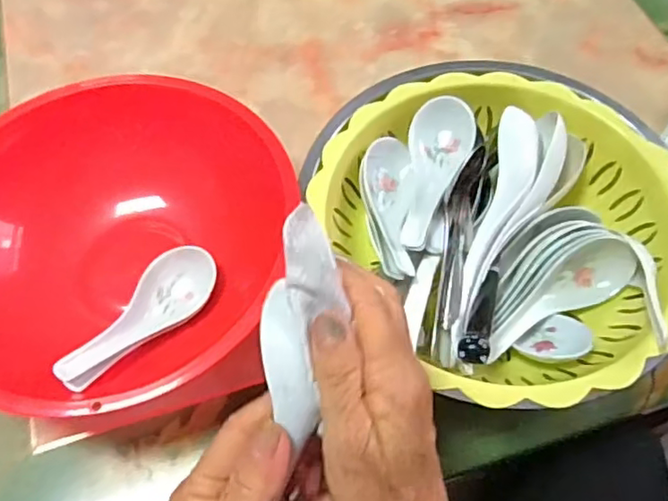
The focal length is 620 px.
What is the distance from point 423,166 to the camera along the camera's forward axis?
44.8 centimetres

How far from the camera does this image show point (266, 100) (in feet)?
1.790

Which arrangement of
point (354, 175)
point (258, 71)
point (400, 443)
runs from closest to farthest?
1. point (400, 443)
2. point (354, 175)
3. point (258, 71)

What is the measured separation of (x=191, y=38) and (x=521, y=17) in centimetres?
31.6

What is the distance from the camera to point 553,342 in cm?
41.0

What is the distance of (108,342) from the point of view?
41.1cm

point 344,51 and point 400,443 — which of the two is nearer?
point 400,443

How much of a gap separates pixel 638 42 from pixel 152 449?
1.744ft

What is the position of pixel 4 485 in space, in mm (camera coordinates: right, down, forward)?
(-212, 151, 397)

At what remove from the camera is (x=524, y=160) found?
0.423 meters

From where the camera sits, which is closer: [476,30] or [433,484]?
[433,484]

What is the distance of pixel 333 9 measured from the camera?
0.609 m

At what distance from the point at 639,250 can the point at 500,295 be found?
0.308 ft

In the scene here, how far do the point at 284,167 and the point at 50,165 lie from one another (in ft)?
0.526

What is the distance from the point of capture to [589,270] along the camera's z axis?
42.6cm

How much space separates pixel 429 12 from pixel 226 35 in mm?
197

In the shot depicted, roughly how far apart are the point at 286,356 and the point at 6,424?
0.836 feet

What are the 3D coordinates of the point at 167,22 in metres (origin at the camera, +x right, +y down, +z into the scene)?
(-0.162, -0.222, 0.602)

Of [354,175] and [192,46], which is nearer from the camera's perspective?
[354,175]

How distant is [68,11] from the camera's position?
2.009ft

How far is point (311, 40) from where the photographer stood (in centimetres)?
58.7

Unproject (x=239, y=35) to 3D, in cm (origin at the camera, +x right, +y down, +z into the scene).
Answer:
(-9.1, -20.7, 59.3)

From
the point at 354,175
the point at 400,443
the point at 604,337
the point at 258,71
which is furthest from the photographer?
the point at 258,71
